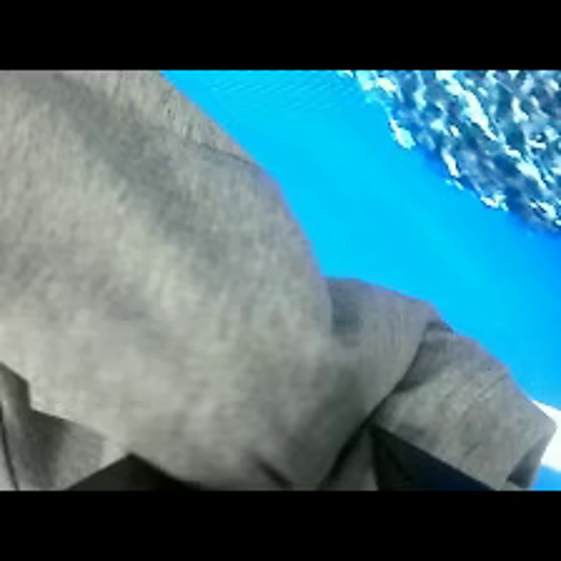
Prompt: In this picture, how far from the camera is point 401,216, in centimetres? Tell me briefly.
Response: I'd estimate 24.0 cm.

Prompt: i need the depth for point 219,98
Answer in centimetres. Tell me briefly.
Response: Roughly 23.6 cm.

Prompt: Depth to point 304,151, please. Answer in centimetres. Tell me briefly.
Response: 23.8 cm, roughly.

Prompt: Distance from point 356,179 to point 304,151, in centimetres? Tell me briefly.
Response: Around 2.5 cm.

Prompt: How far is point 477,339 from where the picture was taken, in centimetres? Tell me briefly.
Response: 24.8 cm from the camera.

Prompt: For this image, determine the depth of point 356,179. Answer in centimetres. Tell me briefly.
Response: It's 23.8 cm away.

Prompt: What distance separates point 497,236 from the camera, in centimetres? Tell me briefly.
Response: Roughly 23.9 cm.

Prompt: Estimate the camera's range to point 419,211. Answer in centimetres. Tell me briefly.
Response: Looks like 23.9 cm.

